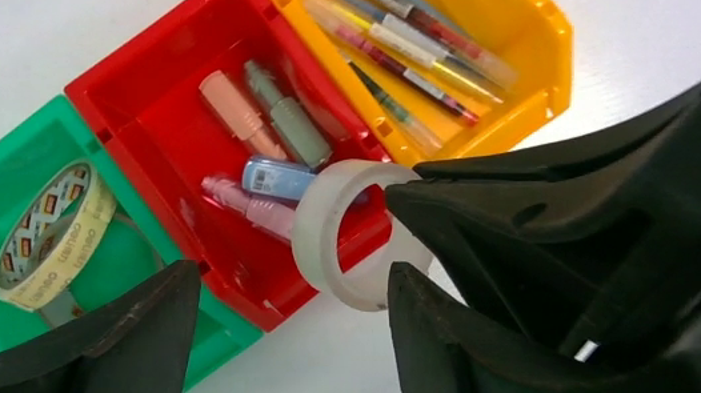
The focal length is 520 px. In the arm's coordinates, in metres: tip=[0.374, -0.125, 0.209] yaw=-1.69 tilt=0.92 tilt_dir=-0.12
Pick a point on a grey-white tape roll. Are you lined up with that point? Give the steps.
Grey-white tape roll: pixel (321, 209)
Where the gripper would land, going straight down: (294, 265)
Gap right in the image ≈ 0.010 m
Gap up in the image ≈ 0.018 m
Image right, in the arm's axes = (cos(yaw), sin(yaw)) = (cos(-1.69), sin(-1.69)) = (-0.119, -0.993)
Image up, in the arm's axes = (-sin(yaw), cos(yaw)) = (0.993, -0.119)
Move = gap right · image right + gap up · image up = 0.010 · (-0.119, -0.993) + 0.018 · (0.993, -0.119) = (0.017, -0.012) m
New position = tip + move = (0.374, -0.125) + (0.017, -0.012) = (0.391, -0.137) m
Length of the move = √(0.017² + (-0.012)²) = 0.021 m
Lined up (within 0.02 m)? 0.021 ≥ 0.02, so no
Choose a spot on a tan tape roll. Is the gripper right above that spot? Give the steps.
Tan tape roll: pixel (24, 283)
Where the gripper would land, going straight down: (294, 265)
Gap right in the image ≈ -0.147 m
Gap up in the image ≈ -0.016 m
Image right, in the arm's axes = (cos(yaw), sin(yaw)) = (cos(-1.69), sin(-1.69)) = (-0.119, -0.993)
Image up, in the arm's axes = (-sin(yaw), cos(yaw)) = (0.993, -0.119)
Move = gap right · image right + gap up · image up = -0.147 · (-0.119, -0.993) + (-0.016) · (0.993, -0.119) = (0.002, 0.148) m
New position = tip + move = (0.374, -0.125) + (0.002, 0.148) = (0.376, 0.023) m
Length of the move = √(0.002² + 0.148²) = 0.148 m
Lined up (within 0.02 m)? 0.148 ≥ 0.02, so no
